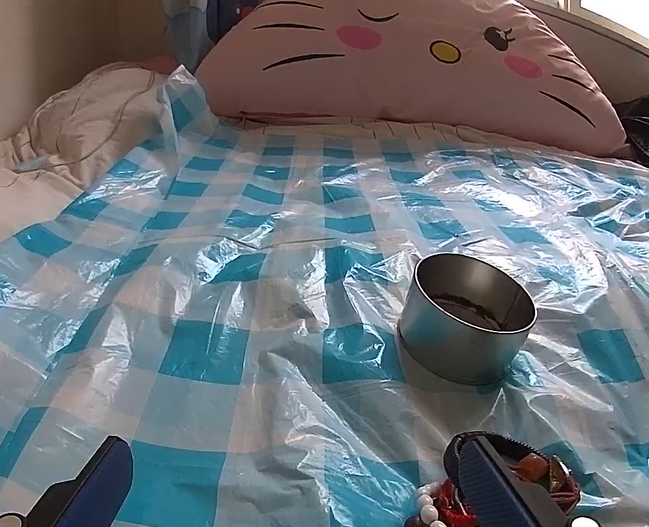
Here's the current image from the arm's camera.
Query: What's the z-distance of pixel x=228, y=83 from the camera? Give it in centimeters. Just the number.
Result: 83.1
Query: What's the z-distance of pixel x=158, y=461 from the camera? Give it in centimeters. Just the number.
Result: 18.9
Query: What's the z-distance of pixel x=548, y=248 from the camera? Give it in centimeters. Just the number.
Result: 43.1
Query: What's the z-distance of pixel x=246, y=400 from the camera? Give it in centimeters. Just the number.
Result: 23.9
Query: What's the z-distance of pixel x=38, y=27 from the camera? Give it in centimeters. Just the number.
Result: 65.4
